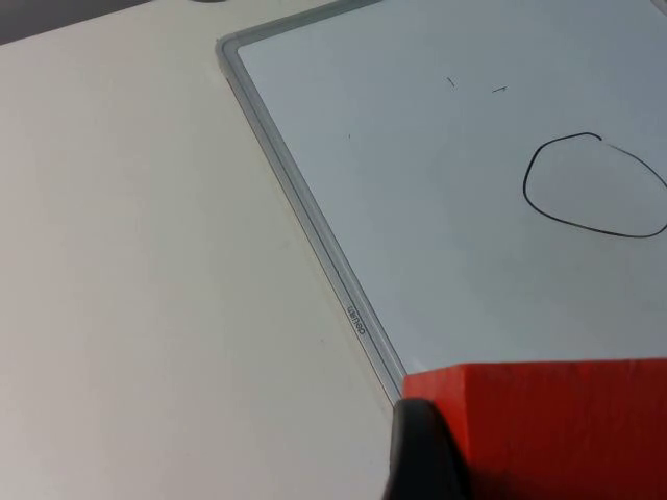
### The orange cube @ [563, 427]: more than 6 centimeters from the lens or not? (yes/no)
Yes

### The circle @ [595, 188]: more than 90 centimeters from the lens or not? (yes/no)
No

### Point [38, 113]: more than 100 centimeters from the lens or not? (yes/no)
No

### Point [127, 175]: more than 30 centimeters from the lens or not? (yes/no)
Yes

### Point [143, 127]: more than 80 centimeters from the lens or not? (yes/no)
No

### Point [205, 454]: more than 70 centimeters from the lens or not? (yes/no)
No

